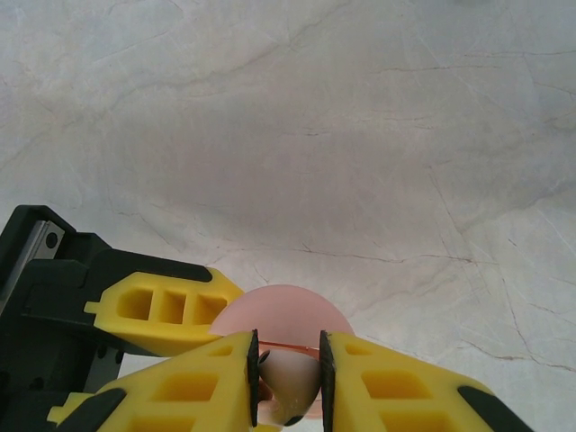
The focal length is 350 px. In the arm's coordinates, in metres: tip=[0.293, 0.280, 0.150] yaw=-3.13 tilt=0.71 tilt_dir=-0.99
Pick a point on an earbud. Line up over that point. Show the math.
Earbud: pixel (290, 388)
Going straight down, the gripper lands at: (289, 350)
Error right in the picture ≈ 0.001 m
Error up in the picture ≈ -0.008 m
Picture right, in the arm's axes = (cos(yaw), sin(yaw)) = (cos(-3.13), sin(-3.13)) = (-1.000, -0.012)
Picture up, in the arm's axes = (-sin(yaw), cos(yaw)) = (0.012, -1.000)
Move = error right × picture right + error up × picture up = 0.001 × (-1.000, -0.012) + (-0.008) × (0.012, -1.000) = (-0.001, 0.008) m
Goal = tip + move = (0.293, 0.280) + (-0.001, 0.008) = (0.292, 0.288) m
Length of the move = √((-0.001)² + 0.008²) = 0.008 m
Already lined up (within 0.02 m)? 0.008 < 0.02, so yes
